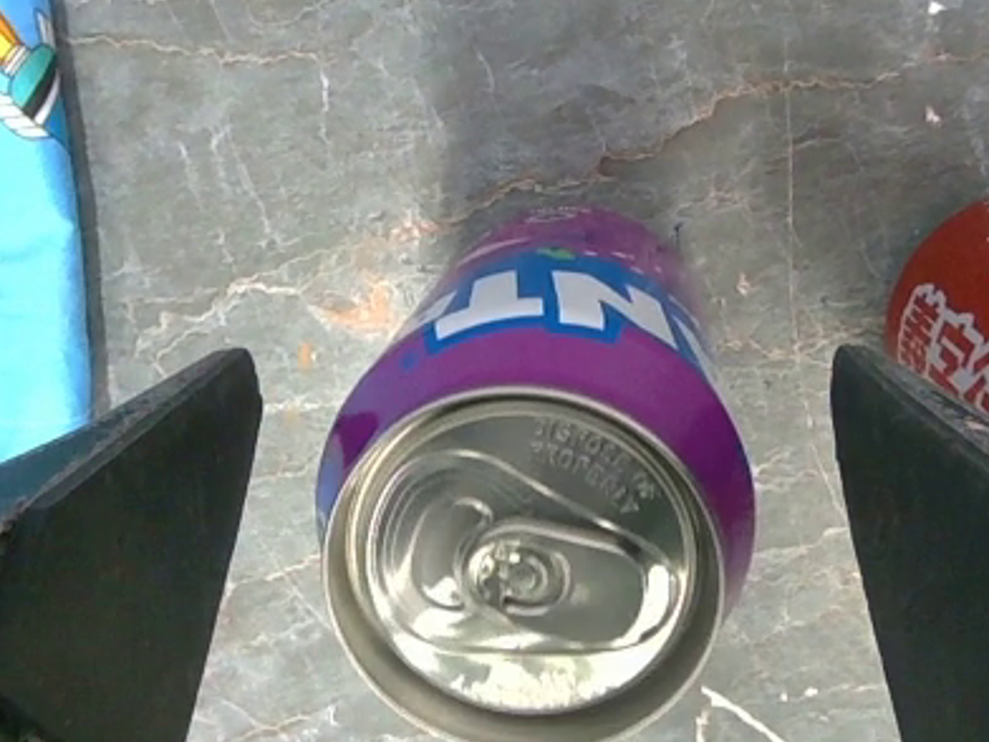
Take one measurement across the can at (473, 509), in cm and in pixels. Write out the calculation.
Real span ≈ 6.0 cm
Edge pixels: (325, 560), (733, 422)
Apparent span = √((733 - 325)² + (560 - 422)²) = 431 px
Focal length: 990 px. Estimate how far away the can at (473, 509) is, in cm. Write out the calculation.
Distance = focal length · real span / apparent span = 990 · 6.0 / 431 = 13.8 cm
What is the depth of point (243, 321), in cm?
24.7
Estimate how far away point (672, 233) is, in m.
0.23
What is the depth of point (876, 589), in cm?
12.7
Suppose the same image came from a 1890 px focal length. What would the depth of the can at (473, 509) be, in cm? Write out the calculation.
Distance = focal length · real span / apparent span = 1890 · 6.0 / 431 = 26.3 cm
